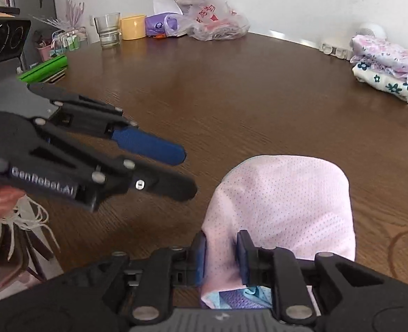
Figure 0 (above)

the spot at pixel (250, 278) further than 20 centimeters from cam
no

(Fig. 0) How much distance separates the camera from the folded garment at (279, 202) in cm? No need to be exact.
16

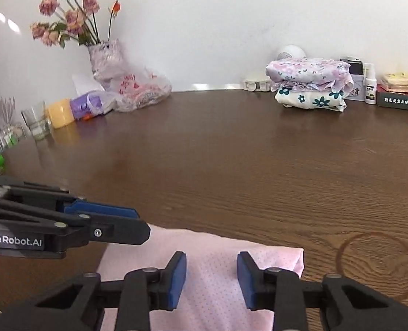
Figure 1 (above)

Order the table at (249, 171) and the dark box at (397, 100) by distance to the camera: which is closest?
table

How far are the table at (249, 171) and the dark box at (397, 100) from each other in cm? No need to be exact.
44

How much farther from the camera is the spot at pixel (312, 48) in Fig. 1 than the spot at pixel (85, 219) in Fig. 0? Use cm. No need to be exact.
42

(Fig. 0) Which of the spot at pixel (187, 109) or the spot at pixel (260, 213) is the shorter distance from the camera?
spot at pixel (260, 213)

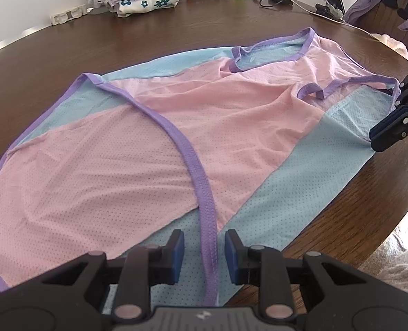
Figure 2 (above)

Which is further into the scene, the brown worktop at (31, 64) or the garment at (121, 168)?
brown worktop

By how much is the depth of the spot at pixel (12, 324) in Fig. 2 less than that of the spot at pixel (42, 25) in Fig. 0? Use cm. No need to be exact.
212

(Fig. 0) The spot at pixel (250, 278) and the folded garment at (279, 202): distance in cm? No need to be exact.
7

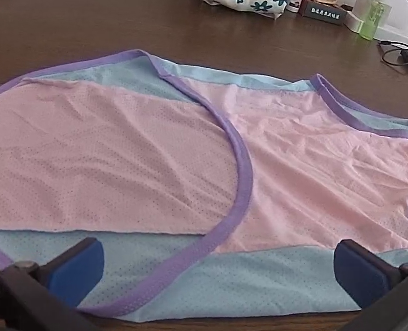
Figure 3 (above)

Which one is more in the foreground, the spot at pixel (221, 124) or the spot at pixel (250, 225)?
spot at pixel (250, 225)

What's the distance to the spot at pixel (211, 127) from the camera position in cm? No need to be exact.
33

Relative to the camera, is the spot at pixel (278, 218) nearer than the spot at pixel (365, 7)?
yes

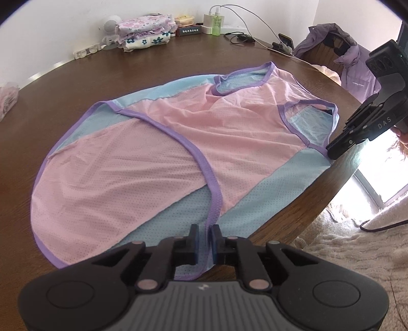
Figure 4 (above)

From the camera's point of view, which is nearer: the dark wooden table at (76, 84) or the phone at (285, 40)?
dark wooden table

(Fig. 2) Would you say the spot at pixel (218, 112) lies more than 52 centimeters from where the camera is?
no

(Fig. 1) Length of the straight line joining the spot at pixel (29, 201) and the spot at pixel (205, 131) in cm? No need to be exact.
38

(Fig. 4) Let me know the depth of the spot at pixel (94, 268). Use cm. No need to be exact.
6

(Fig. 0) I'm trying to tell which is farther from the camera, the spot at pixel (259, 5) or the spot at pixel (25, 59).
spot at pixel (25, 59)

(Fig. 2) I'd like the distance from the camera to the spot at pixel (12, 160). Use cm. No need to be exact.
22

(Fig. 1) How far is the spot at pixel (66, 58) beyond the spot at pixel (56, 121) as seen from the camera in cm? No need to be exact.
38

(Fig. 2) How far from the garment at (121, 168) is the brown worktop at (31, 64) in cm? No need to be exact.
36

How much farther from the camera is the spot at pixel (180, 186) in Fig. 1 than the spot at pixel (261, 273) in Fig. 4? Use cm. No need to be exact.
28

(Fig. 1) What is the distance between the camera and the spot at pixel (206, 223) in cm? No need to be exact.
27

